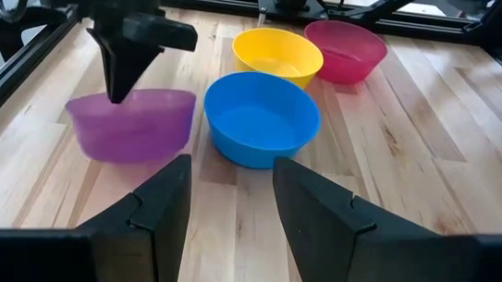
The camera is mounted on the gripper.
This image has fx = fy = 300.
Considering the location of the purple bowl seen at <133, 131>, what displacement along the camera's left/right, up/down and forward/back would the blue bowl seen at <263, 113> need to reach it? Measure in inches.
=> 5.5 in left / 0.8 in down / 3.7 in back
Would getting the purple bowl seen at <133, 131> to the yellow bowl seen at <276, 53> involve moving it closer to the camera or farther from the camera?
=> farther
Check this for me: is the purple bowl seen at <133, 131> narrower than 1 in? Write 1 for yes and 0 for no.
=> 0
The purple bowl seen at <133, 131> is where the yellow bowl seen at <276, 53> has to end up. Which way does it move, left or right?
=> left
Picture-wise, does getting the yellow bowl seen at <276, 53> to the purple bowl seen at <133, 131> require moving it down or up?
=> down
